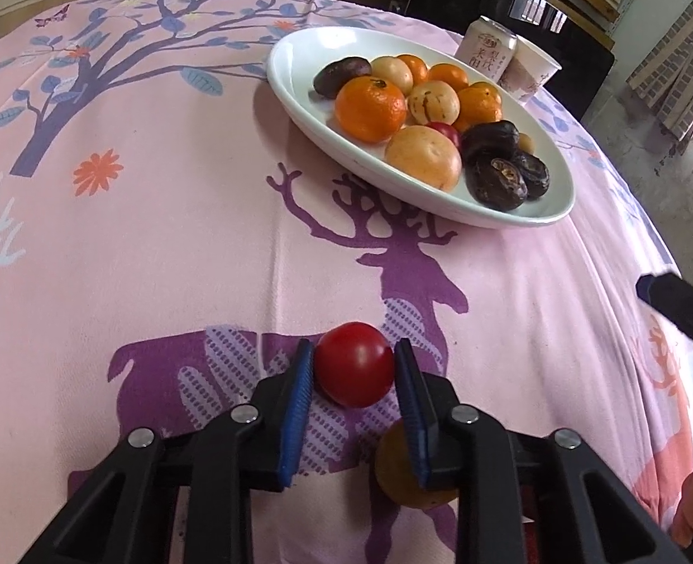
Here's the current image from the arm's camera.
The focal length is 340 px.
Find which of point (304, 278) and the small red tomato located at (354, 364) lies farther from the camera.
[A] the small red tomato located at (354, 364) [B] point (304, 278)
[B]
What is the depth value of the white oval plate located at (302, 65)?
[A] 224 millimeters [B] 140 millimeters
[A]
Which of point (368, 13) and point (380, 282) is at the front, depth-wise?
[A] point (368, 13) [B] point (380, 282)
[B]
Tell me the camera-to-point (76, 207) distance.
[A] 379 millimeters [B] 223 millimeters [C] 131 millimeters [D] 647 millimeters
[C]
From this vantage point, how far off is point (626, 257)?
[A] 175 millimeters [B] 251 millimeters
[B]
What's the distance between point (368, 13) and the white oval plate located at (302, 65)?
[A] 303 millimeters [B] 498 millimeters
[A]
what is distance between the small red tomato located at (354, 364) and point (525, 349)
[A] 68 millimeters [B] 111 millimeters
[B]
